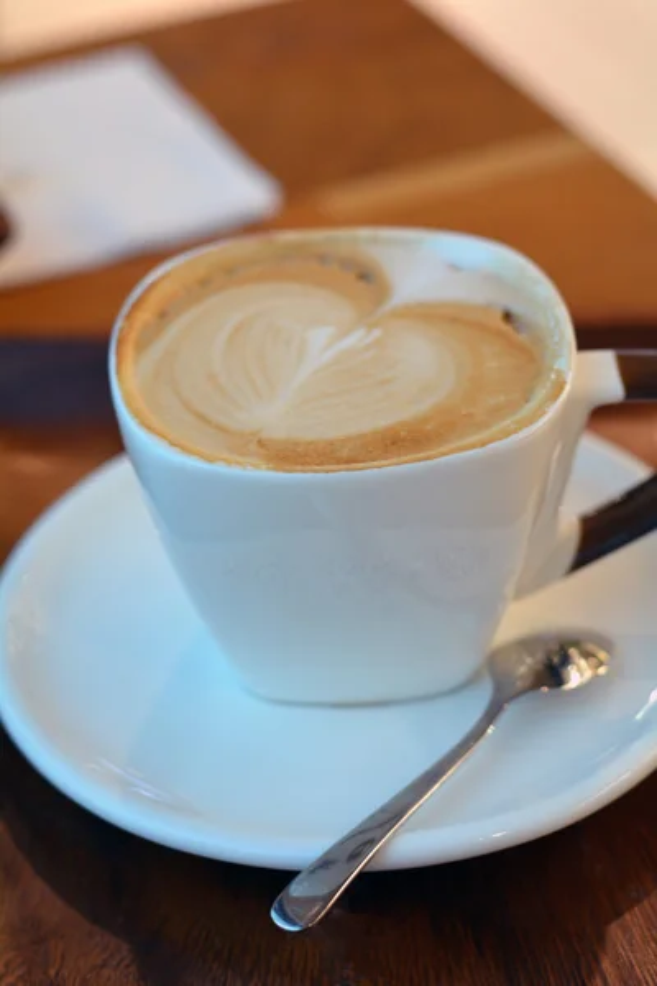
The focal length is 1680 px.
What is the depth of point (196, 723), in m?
0.33
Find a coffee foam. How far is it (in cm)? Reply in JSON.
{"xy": [329, 355], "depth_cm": 33.6}
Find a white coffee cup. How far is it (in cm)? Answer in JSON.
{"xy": [376, 531], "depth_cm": 30.2}
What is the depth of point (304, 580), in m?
0.31
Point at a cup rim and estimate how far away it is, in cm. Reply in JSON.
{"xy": [322, 235], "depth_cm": 36.2}
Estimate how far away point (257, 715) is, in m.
0.33
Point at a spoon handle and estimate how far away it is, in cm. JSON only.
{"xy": [370, 837], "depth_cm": 29.3}
